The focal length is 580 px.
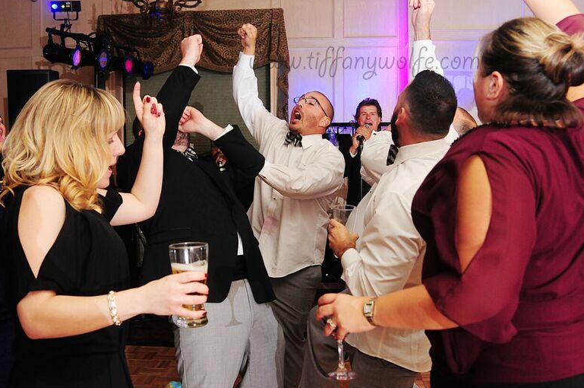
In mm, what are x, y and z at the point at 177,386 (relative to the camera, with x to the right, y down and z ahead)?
(-749, 1257, 3782)

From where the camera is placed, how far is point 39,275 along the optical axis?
1.32 meters

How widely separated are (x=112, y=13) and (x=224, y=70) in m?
1.77

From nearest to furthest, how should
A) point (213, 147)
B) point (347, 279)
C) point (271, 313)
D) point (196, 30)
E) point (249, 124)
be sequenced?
point (347, 279) → point (271, 313) → point (213, 147) → point (249, 124) → point (196, 30)

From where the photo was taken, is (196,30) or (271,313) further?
(196,30)

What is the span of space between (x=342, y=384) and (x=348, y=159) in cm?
272

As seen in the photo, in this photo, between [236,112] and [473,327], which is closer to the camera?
[473,327]

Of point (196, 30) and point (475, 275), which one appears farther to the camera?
point (196, 30)

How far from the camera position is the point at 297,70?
24.8ft

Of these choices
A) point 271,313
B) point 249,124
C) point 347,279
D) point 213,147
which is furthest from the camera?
point 249,124

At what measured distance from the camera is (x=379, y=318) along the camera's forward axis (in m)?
1.26

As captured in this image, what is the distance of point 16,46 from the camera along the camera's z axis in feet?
25.9

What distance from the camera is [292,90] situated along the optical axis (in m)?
7.56

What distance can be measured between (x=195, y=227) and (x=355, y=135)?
386cm

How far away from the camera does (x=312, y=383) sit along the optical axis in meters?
2.72

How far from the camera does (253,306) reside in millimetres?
2357

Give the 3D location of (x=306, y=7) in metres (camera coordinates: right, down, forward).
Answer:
(0.19, -2.40, 7.51)

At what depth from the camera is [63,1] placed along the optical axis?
24.1 ft

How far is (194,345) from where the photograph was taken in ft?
7.20

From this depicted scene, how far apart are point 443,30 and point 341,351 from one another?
625 cm

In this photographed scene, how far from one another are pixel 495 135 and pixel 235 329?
1.44m

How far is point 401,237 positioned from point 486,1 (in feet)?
20.4

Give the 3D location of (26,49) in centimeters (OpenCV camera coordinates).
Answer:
(-361, -196, 789)
